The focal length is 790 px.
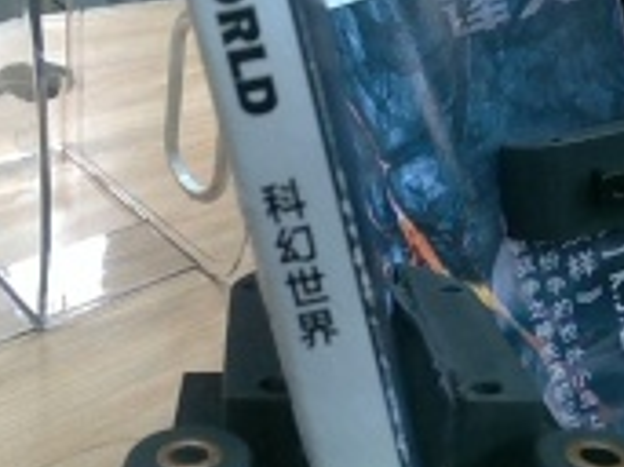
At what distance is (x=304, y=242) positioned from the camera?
0.223ft

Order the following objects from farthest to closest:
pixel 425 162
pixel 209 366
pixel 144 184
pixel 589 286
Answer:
1. pixel 144 184
2. pixel 209 366
3. pixel 589 286
4. pixel 425 162

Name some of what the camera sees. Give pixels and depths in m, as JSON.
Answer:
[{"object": "magazine", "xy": [403, 125], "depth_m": 0.171}]

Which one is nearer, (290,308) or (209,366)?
(290,308)

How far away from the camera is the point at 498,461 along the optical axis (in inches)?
2.99

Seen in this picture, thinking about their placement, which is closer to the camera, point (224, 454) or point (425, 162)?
point (224, 454)

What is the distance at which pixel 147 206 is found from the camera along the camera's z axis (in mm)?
389

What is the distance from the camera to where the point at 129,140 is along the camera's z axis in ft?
1.426

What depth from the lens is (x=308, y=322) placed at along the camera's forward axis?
69mm

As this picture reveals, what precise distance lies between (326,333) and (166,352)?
0.252m

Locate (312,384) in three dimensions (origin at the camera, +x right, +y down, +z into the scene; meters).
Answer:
(0.000, 0.014, 0.070)

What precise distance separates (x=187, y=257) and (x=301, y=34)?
1.002 feet

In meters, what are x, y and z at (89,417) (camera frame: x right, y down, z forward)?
(-0.080, 0.066, 0.276)

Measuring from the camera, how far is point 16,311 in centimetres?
31.1

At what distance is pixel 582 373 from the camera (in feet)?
0.660

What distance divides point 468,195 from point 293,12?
12.5 cm

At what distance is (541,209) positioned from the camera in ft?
0.609
